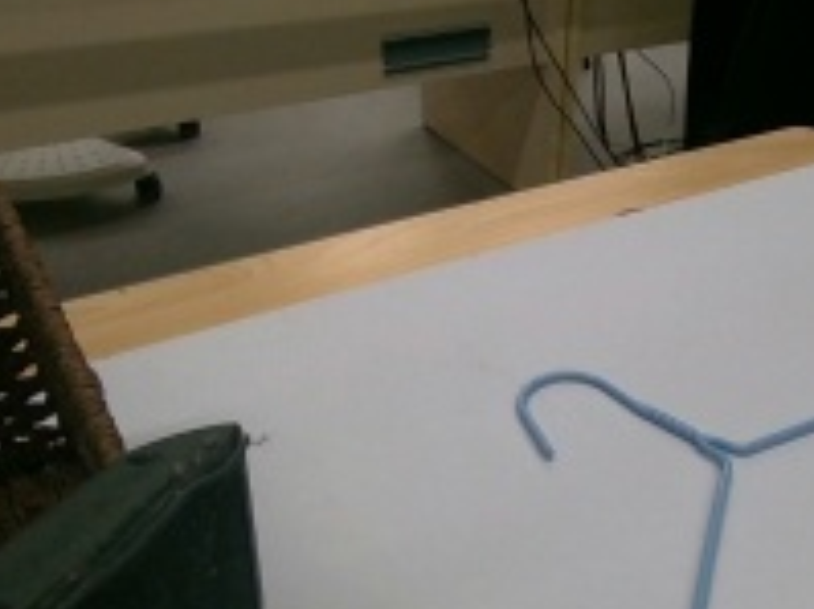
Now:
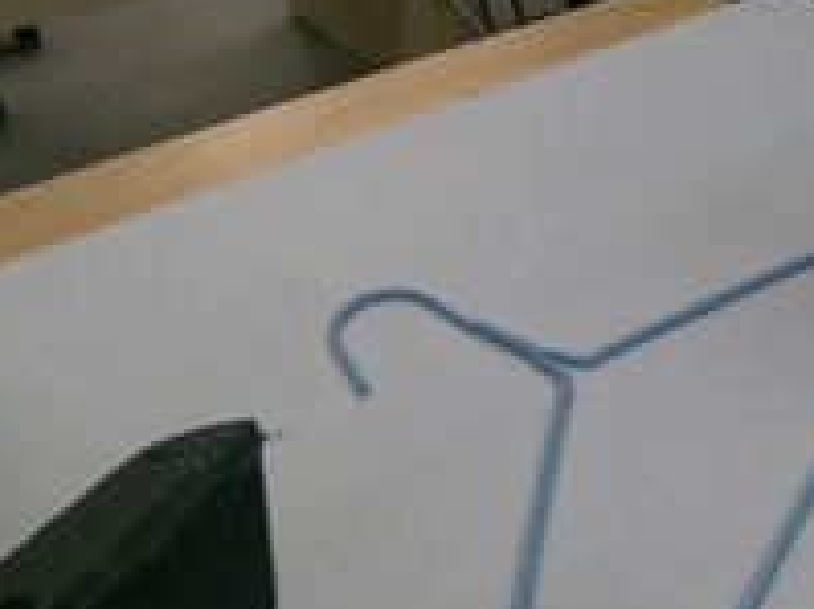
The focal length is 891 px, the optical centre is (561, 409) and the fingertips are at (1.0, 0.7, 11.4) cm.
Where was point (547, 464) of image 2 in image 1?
[711, 535]
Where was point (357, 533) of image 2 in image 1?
[544, 577]
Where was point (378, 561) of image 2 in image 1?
[563, 603]
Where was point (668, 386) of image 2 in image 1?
out of view
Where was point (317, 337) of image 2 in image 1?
[506, 407]
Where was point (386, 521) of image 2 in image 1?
[569, 569]
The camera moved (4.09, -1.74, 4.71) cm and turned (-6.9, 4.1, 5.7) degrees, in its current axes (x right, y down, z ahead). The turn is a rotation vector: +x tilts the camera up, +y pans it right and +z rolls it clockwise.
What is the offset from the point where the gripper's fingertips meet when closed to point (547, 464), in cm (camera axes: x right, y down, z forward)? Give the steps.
In image 1: (711, 535)
Lens distortion: small
With the camera's turn undone = (711, 535) rotated by (6.9, -4.1, -5.7) degrees = (651, 414)
Shift in x = 651 − 547 = 104 px
Pixels from centre = 651 − 561 = 90 px
Depth = (focal length × move right − pixels from centre × move ahead) ÷ shift = (891 × 4.09 − 90 × 4.71) ÷ 104 = (3644.19 − 423.9) ÷ 104 = 3220.29 ÷ 104 = 31.0 cm
Right of the camera = (x − centre x) × depth ÷ focal length = (547 − 561) × 31.0 ÷ 891 = -0.5 cm
Down from the camera = (y − centre y) × depth ÷ focal length = (464 − 409) × 31.0 ÷ 891 = 1.9 cm
Offset = (right, down, depth) − fingertips = (-0.5, 1.9, 31.0) − (1.0, 0.7, 11.4) = (-1.5, 1.2, 19.6) cm
Between the fingers? no
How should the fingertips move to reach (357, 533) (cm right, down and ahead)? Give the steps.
In image 1: (544, 577)
Lens distortion: small
With the camera's turn undone = (544, 577) rotated by (6.9, -4.1, -5.7) degrees = (492, 472)
Shift in x = 492 − 357 = 135 px
Pixels from centre = 492 − 561 = -69 px
Depth = (focal length × move right − pixels from centre × move ahead) ÷ shift = (891 × 4.09 − (-69) × 4.71) ÷ 135 = (3644.19 − (-324.99)) ÷ 135 = 3969.18 ÷ 135 = 29.4 cm
Right of the camera = (x − centre x) × depth ÷ focal length = (357 − 561) × 29.4 ÷ 891 = -6.7 cm
Down from the camera = (y − centre y) × depth ÷ focal length = (533 − 409) × 29.4 ÷ 891 = 4.1 cm
Offset = (right, down, depth) − fingertips = (-6.7, 4.1, 29.4) − (1.0, 0.7, 11.4) = (-7.7, 3.4, 18.0) cm
Between the fingers? no
